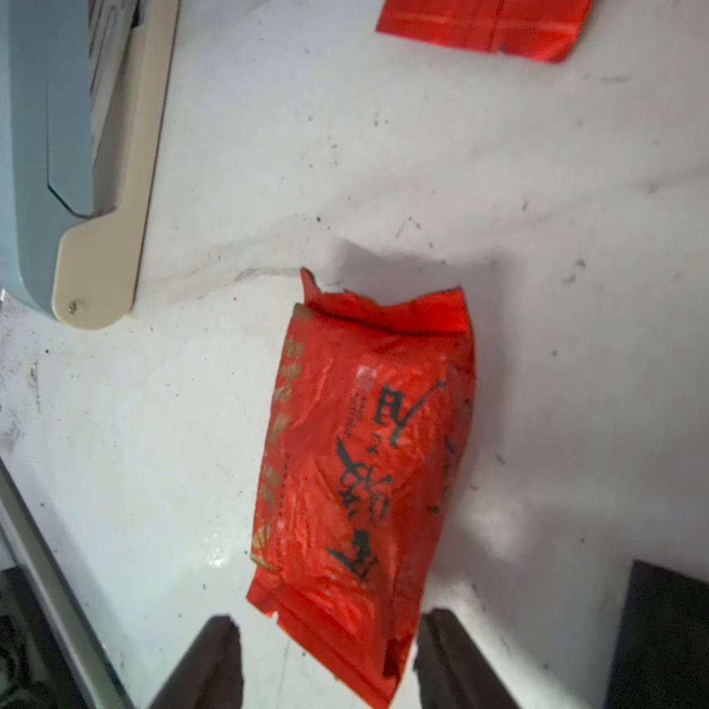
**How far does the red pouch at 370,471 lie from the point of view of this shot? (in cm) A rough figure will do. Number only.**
11

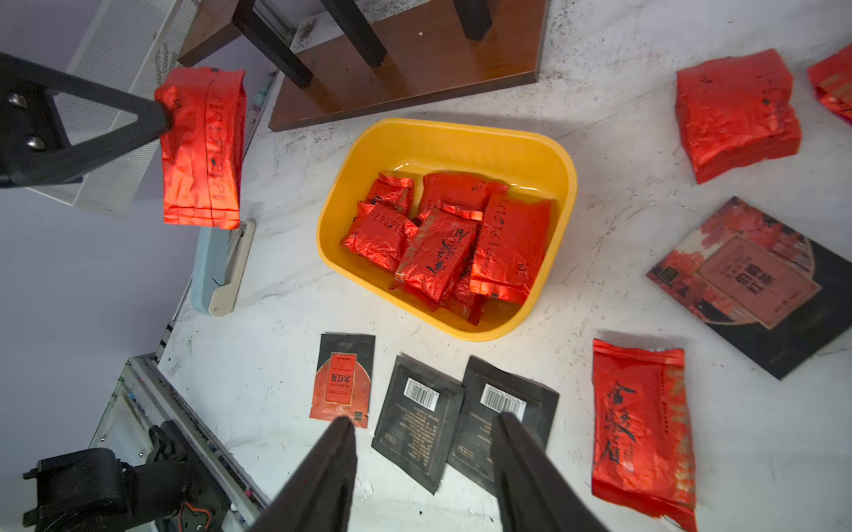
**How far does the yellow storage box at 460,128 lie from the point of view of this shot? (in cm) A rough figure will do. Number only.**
27

